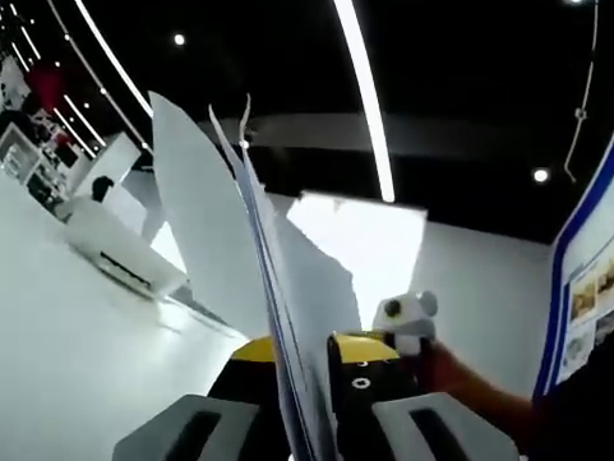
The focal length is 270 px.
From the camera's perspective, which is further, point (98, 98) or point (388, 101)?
point (98, 98)

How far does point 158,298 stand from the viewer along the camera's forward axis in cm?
81.9

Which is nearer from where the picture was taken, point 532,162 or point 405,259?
point 532,162

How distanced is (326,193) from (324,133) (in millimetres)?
1012

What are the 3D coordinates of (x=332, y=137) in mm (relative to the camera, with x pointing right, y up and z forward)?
(275, 994, 2758)

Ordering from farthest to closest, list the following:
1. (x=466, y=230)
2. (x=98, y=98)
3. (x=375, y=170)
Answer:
(x=98, y=98), (x=375, y=170), (x=466, y=230)

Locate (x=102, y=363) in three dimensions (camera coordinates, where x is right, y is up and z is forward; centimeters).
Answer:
(-18.7, -12.8, 17.2)

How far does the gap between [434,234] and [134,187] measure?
20.291 ft

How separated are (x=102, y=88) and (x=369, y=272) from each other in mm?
5178

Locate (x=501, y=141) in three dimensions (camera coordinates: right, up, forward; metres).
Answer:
(1.734, 0.755, 1.842)

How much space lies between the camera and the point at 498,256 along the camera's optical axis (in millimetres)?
2256

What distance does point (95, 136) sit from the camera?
4.63 m

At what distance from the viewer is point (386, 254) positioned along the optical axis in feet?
9.11

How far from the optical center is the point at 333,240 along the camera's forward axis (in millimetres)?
3096

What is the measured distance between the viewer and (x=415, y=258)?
262.1 cm

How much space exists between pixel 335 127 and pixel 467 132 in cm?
133.4

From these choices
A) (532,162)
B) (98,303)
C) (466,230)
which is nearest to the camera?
(98,303)

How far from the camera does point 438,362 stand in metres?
0.26

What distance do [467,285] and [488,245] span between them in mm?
518

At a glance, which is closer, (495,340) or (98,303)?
(98,303)

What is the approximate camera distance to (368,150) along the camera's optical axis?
8.843ft

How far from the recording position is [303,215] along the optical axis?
11.379 feet

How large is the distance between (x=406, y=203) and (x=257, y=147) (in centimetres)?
209.5
